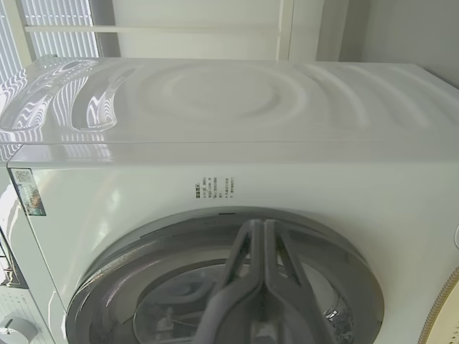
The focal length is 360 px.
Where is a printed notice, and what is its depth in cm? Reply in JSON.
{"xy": [216, 186], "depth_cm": 42.1}
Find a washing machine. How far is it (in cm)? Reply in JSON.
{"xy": [97, 178], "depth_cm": 40.9}
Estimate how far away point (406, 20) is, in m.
0.892
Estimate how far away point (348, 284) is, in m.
0.471
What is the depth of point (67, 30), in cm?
115.8
